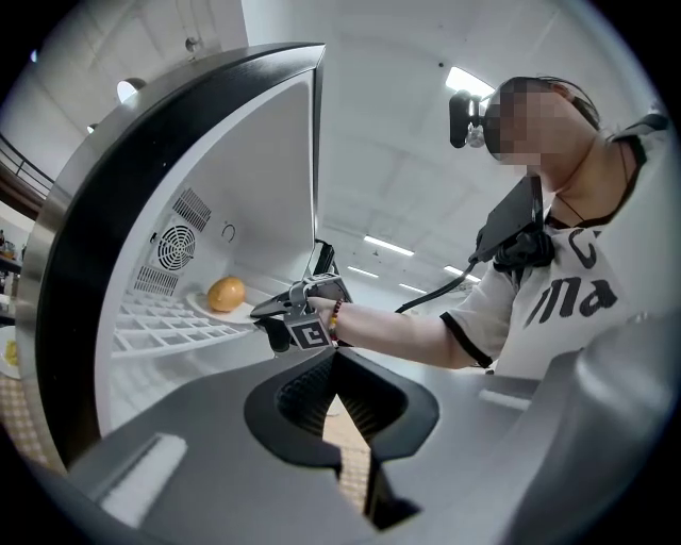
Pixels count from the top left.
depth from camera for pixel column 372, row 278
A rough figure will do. Maybe 671 centimeters.
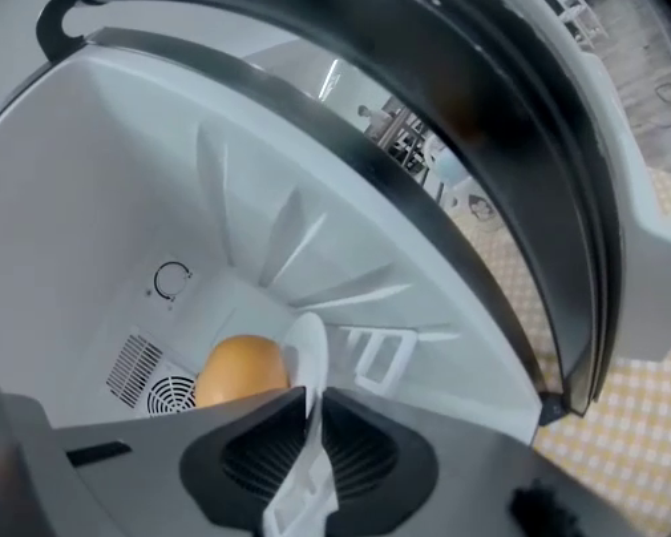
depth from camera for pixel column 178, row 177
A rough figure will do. Maybe 9 centimeters.
